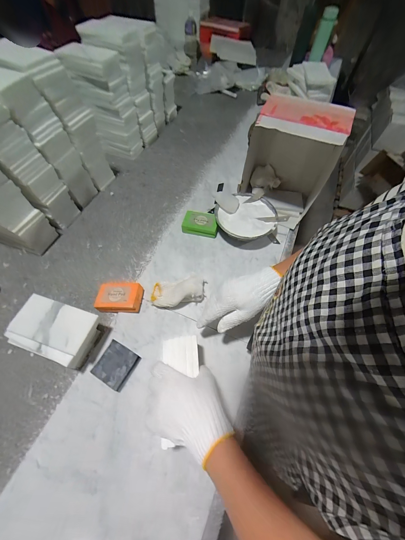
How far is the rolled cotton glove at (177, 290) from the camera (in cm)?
48.3
